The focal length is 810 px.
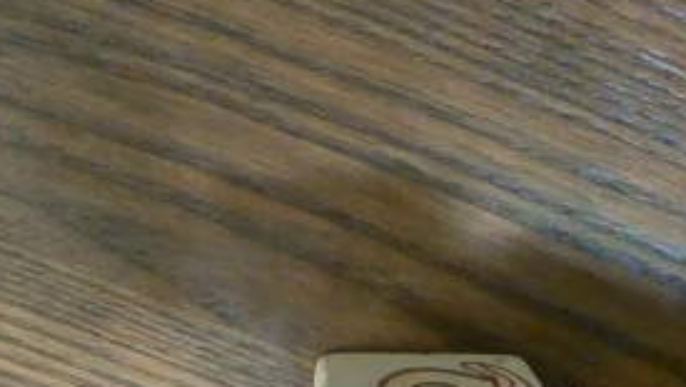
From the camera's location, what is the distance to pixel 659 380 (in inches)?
4.77

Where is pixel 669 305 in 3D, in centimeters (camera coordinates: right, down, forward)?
(4.5, 1.6, 11.8)

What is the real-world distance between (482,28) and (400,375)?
0.150 feet

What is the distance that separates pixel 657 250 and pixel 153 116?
0.07m

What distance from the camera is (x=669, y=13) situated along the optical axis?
10.5 cm

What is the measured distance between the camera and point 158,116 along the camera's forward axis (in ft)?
0.33

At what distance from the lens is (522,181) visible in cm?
11.0

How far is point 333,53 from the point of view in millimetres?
102

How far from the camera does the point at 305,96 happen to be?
10.3 centimetres

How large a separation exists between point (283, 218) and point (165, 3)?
3.1cm

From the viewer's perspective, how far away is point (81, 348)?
109 millimetres

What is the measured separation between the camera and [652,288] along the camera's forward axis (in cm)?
11.7

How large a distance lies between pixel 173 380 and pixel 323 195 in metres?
0.03

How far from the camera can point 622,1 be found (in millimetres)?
104

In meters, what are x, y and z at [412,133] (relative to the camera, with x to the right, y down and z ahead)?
(0.009, -0.007, 0.106)

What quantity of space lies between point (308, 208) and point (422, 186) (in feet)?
0.05

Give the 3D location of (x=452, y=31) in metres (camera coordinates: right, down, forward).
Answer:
(0.013, -0.020, 0.103)

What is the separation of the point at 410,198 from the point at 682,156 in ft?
0.12
